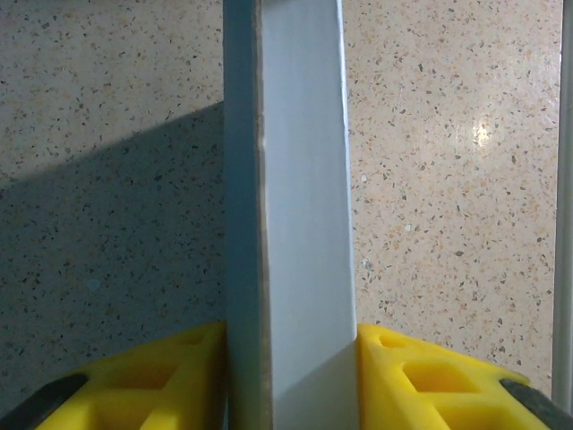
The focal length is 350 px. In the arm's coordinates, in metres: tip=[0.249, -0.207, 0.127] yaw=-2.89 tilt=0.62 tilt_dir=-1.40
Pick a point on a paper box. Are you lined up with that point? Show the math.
Paper box: pixel (300, 179)
Going straight down, the gripper lands at: (291, 342)
Offset right in the image ~ 0.001 m
Offset up in the image ~ 0.039 m
Image right, in the arm's axes = (cos(yaw), sin(yaw)) = (cos(-2.89), sin(-2.89)) = (-0.969, -0.249)
Image up, in the arm's axes = (-sin(yaw), cos(yaw)) = (0.249, -0.969)
Move = offset right * image right + offset up * image up = 0.001 * (-0.969, -0.249) + 0.039 * (0.249, -0.969) = (0.009, -0.038) m
New position = tip + move = (0.249, -0.207) + (0.009, -0.038) = (0.258, -0.245) m
Length of the move = sqrt(0.009**2 + (-0.038)**2) = 0.039 m
Lined up (within 0.02 m)? 0.039 >= 0.02, so no
